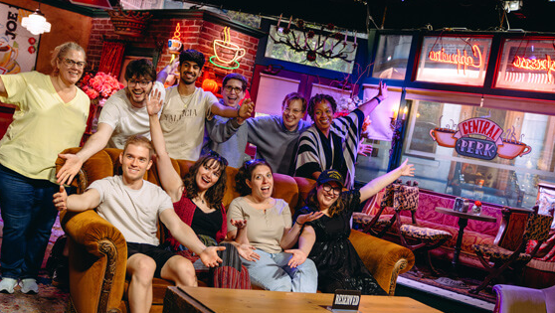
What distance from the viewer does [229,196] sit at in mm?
4089

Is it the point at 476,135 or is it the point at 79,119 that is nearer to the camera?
the point at 79,119

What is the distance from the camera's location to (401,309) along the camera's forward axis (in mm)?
3047

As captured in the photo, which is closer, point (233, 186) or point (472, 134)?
point (233, 186)

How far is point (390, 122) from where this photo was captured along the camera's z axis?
34.5ft

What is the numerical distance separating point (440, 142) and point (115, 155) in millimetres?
7600

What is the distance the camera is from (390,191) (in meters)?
7.95

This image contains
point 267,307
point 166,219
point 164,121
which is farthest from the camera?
point 164,121

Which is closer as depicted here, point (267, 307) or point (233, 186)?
point (267, 307)

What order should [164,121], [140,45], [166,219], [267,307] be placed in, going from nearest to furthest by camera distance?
[267,307] < [166,219] < [164,121] < [140,45]

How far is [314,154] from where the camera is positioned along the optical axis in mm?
4458

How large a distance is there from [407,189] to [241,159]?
13.3 ft

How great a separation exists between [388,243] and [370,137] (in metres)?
6.87

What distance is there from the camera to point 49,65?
9.71m

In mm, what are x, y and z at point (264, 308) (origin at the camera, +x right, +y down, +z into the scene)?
(-63, 717, 2537)

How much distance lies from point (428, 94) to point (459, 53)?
0.92 metres

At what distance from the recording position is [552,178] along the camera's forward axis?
29.6ft

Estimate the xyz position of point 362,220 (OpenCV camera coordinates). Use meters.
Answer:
(1.27, 0.96, 8.12)

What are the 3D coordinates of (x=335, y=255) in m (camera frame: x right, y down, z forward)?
(0.41, 0.70, 3.79)

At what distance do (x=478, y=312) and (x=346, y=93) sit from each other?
239 inches

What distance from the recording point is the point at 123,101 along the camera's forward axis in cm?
371

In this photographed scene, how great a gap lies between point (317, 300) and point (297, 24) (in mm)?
7920

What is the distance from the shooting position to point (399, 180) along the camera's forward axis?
33.8 ft
